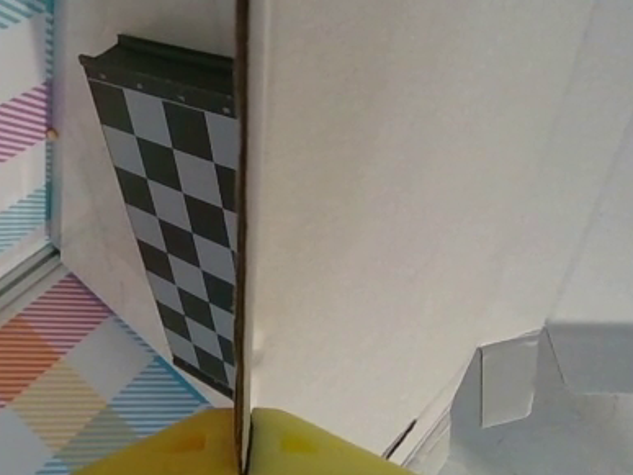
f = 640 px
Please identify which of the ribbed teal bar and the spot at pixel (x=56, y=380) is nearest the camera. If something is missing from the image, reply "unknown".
unknown
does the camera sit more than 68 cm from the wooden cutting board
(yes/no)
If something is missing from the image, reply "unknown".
unknown
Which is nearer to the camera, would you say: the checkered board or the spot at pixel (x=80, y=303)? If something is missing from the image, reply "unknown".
The checkered board.
